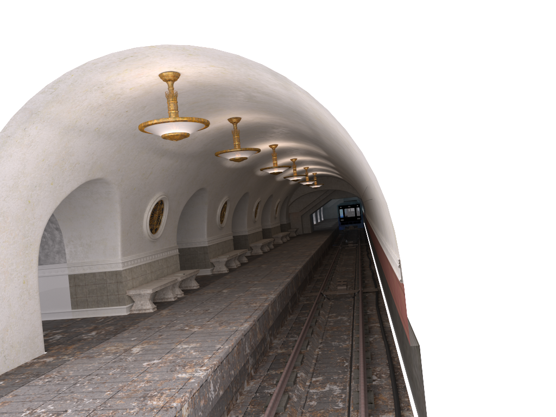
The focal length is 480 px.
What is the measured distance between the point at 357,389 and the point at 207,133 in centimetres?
650

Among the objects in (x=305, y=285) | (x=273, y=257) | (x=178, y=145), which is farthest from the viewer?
(x=273, y=257)

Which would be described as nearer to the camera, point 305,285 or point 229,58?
point 229,58

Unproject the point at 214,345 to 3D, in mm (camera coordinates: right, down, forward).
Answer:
(-949, 2048, 7221)

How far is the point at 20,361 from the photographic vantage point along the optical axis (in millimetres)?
7214

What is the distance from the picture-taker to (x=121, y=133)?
8453 mm

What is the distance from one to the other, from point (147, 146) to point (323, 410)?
5.96 metres

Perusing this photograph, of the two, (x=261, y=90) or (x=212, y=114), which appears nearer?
(x=261, y=90)

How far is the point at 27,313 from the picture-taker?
746cm

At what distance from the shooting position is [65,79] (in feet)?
19.8

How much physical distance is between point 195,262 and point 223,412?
32.2 ft

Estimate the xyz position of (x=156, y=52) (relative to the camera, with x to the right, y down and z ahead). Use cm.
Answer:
(-150, -193, 595)

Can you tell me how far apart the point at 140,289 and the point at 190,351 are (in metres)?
3.95

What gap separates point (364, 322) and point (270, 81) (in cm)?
731

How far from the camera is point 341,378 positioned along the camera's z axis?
27.8 ft

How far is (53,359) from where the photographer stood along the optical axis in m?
7.32

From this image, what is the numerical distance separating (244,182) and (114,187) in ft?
32.2

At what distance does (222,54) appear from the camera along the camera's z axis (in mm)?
5748

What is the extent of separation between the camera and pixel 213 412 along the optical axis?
6.49 m

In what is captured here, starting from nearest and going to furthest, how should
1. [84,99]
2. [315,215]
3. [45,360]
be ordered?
[84,99], [45,360], [315,215]

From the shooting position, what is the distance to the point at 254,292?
38.3 feet

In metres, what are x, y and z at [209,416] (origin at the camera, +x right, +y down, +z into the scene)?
(-0.90, 2.72, 6.32)

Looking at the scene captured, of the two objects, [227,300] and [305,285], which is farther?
[305,285]
